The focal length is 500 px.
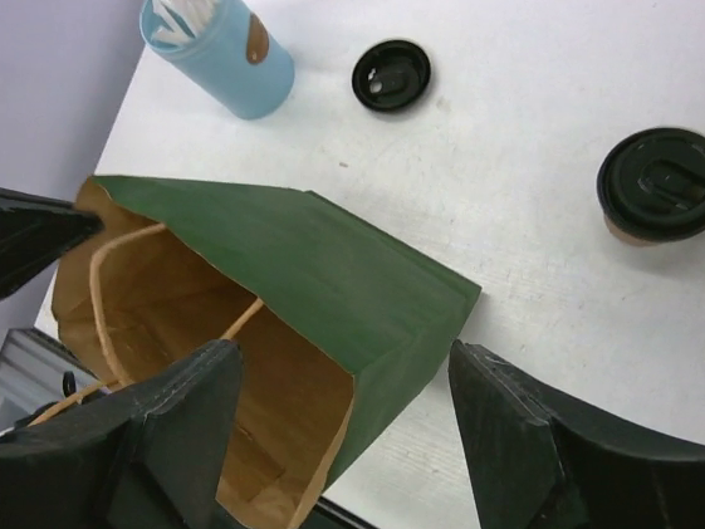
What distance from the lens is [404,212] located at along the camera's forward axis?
1.773ft

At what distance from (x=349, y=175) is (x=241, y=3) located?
0.715 ft

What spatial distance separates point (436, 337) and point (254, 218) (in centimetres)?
16.6

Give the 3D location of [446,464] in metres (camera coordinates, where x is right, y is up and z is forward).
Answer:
(0.091, -0.193, 0.477)

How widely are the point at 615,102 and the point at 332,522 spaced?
507mm

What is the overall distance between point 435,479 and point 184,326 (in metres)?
0.28

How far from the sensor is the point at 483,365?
0.11 m

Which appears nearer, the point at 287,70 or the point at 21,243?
the point at 21,243

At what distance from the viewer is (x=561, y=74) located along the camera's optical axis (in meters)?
0.51

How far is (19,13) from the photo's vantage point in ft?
2.05

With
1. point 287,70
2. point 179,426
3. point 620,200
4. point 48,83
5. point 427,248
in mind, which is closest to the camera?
point 179,426

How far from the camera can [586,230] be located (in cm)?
47.1

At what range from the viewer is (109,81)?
0.76m

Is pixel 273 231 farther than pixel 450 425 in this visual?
No

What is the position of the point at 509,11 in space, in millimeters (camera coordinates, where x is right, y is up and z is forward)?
(172, 277, 538)

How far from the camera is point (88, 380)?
2.152 feet

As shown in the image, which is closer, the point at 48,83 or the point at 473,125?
the point at 473,125

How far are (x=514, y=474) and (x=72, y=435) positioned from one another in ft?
0.24

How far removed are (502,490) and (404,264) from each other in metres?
0.36

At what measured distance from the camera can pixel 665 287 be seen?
0.44 m

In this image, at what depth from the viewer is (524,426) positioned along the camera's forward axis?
0.275 ft

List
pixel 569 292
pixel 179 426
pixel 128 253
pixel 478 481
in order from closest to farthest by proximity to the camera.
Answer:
pixel 179 426, pixel 478 481, pixel 128 253, pixel 569 292

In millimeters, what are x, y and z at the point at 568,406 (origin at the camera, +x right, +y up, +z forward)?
(38, -25, 88)
